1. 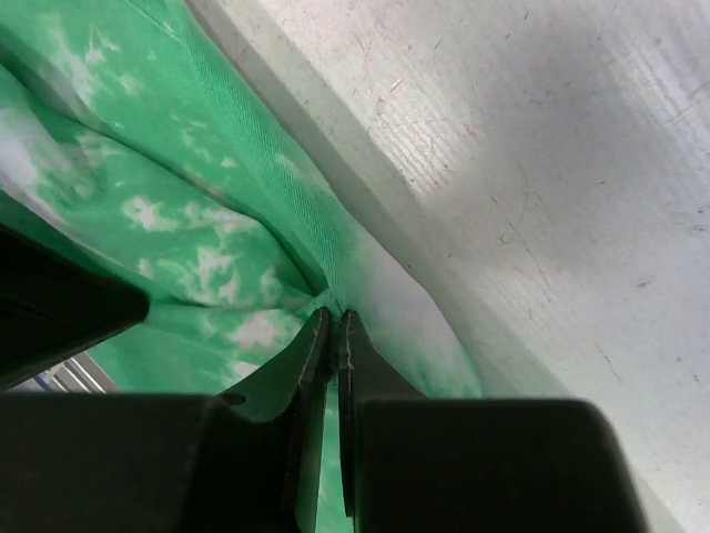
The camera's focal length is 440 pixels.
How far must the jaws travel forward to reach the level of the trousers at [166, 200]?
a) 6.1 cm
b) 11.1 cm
a)
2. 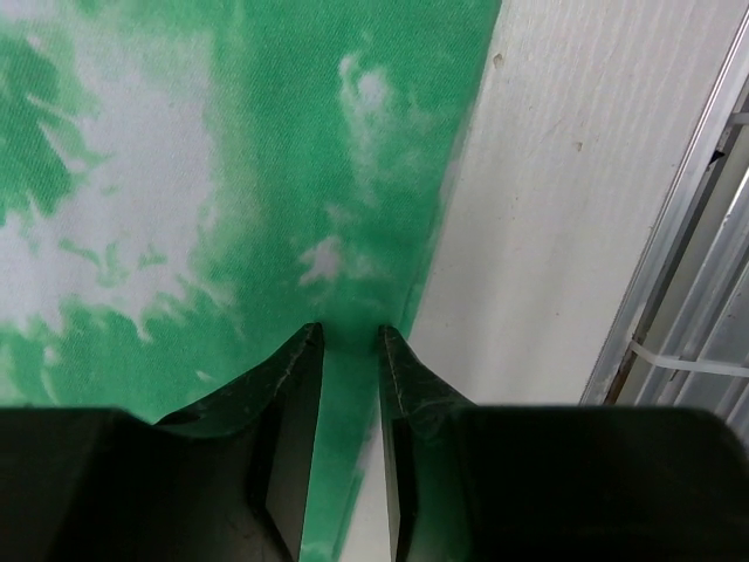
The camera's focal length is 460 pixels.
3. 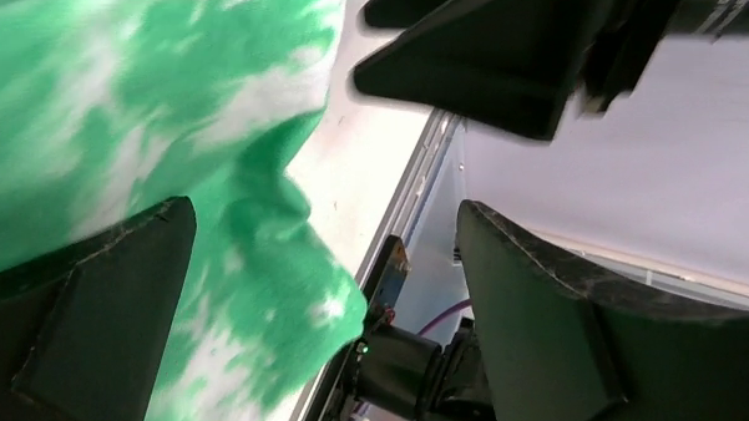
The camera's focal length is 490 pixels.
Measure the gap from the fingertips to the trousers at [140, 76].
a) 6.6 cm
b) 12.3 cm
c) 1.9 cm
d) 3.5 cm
a)
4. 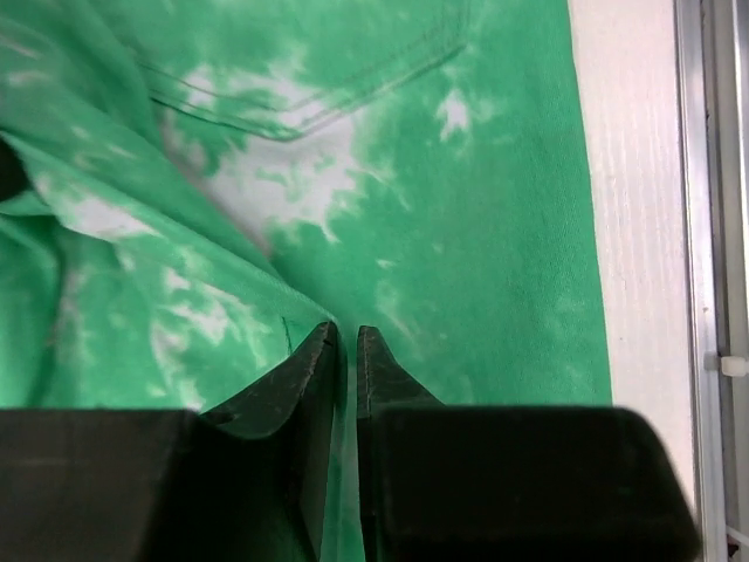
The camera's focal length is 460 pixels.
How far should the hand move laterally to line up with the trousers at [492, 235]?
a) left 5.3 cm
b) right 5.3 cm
b)
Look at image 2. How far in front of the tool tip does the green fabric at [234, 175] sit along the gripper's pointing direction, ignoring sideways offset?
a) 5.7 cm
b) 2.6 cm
b)
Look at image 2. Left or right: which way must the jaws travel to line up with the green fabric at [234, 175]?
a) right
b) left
b)
